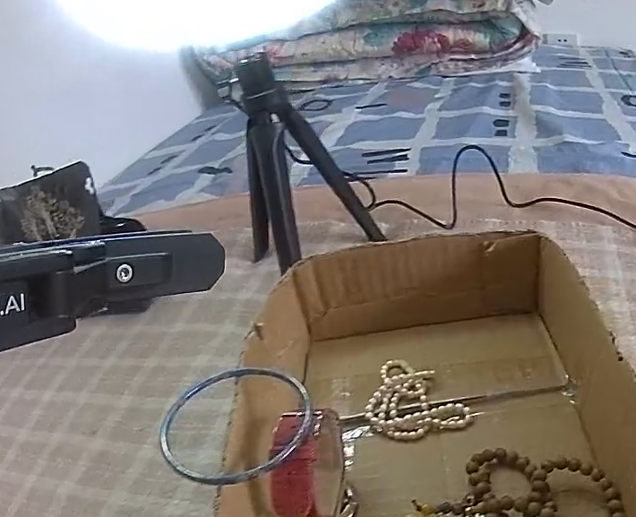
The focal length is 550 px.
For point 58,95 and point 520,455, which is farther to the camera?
point 58,95

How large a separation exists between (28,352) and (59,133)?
55.5 centimetres

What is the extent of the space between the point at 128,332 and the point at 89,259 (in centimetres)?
35.8

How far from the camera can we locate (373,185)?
23.18 inches

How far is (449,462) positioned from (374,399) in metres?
0.06

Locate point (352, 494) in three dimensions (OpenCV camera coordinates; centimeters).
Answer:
(1.5, 11.4, 25.0)

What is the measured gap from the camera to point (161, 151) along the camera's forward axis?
1.08 meters

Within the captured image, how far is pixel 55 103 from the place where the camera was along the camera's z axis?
89.0 cm

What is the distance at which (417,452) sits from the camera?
268 millimetres

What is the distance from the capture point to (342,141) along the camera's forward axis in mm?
816

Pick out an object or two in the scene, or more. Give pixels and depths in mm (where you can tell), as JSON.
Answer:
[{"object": "clear bangle", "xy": [237, 426]}, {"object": "checked blanket", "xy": [64, 510], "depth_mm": 302}, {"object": "box", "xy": [619, 372], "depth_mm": 215}]

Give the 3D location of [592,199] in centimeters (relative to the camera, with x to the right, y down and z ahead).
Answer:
(25.2, -6.7, 47.7)

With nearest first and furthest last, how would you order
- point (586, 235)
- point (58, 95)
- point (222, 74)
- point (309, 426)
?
point (309, 426), point (586, 235), point (58, 95), point (222, 74)

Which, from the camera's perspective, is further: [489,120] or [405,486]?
[489,120]

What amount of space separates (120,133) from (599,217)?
0.92 metres

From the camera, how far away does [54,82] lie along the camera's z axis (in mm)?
881

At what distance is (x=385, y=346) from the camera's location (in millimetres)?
347

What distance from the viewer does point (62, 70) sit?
89.6cm
